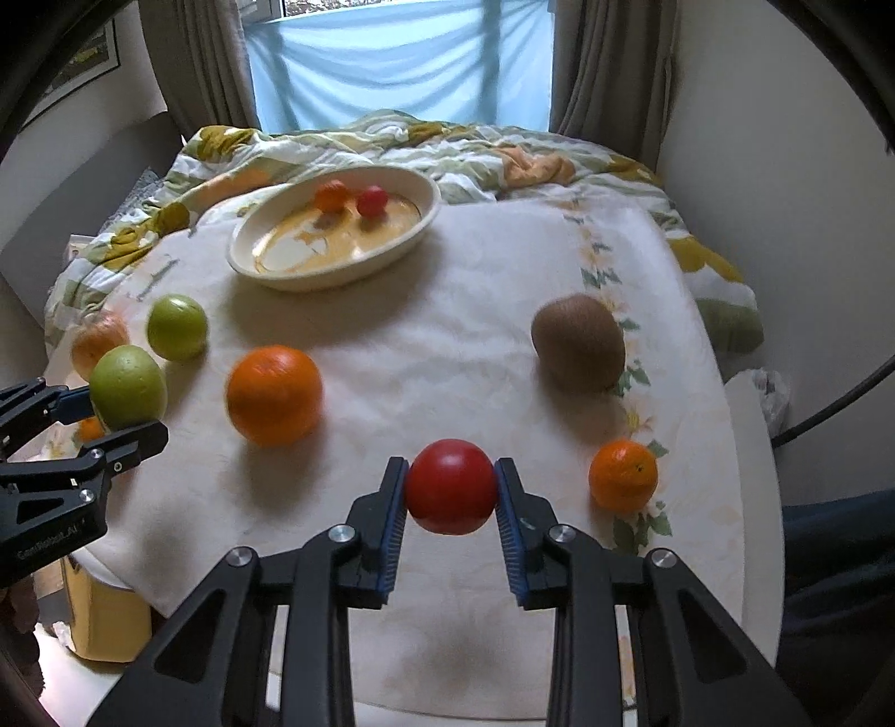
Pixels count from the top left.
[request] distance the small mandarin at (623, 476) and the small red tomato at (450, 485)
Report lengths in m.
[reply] 0.095
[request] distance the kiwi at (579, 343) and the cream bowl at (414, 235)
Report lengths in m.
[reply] 0.141
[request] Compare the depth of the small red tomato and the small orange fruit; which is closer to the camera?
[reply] small red tomato
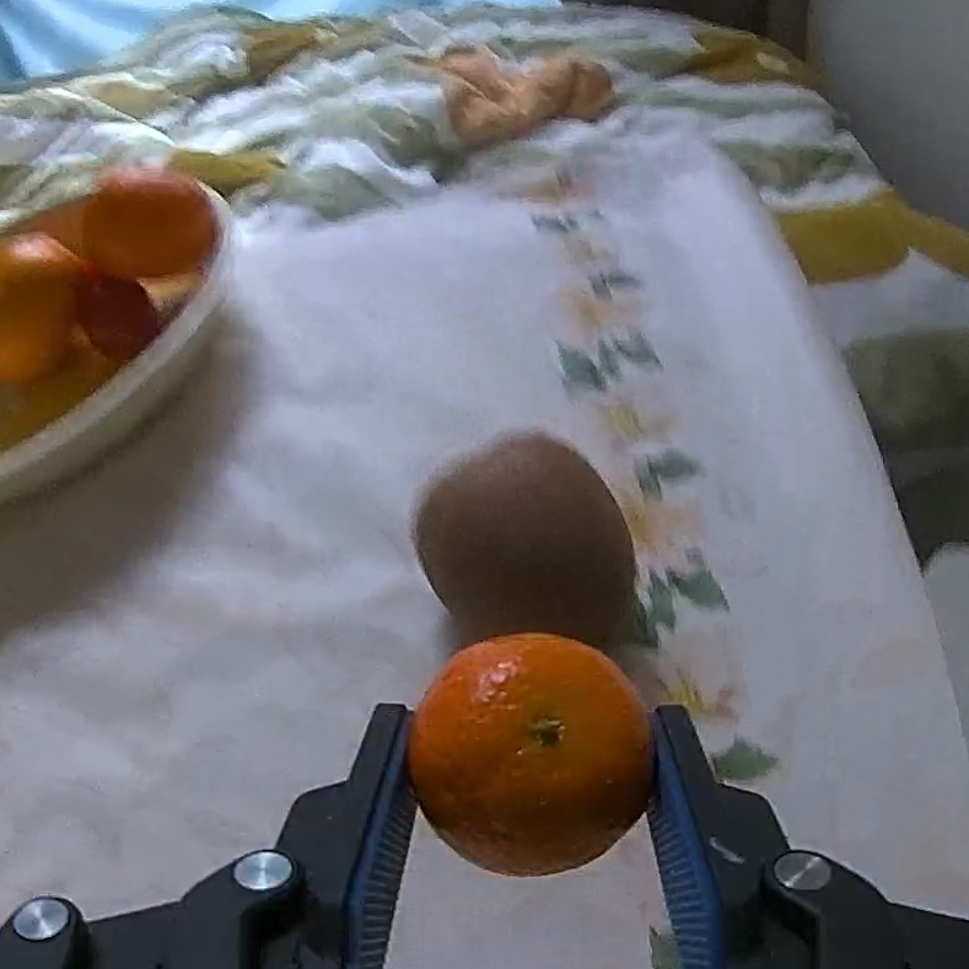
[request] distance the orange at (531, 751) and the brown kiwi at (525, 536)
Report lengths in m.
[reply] 0.089
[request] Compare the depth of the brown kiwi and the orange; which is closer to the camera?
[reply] orange
